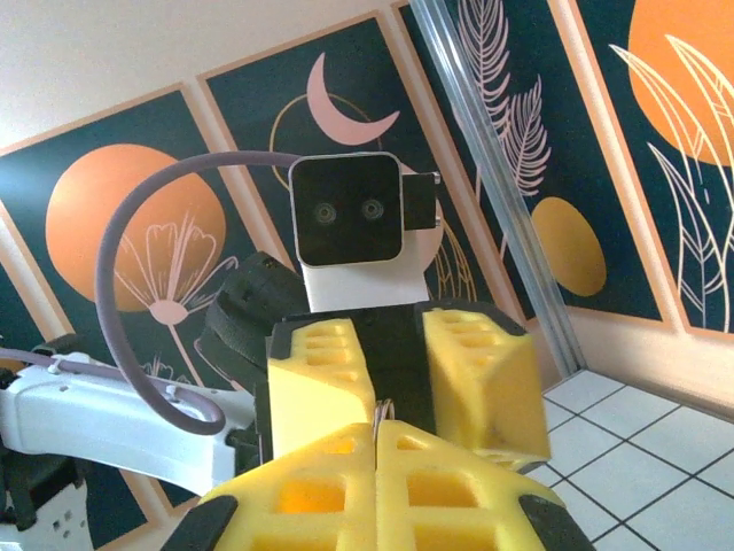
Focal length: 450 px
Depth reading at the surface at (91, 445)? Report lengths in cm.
29.9 centimeters

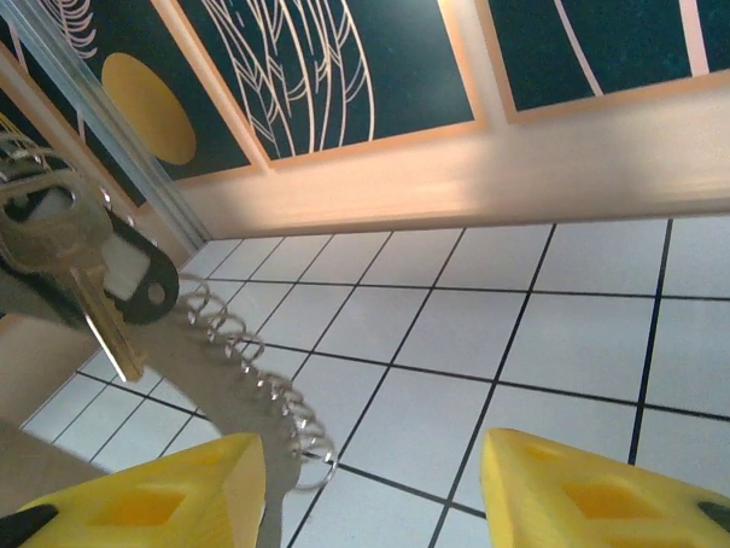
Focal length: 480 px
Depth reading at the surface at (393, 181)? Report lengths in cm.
58.9 centimeters

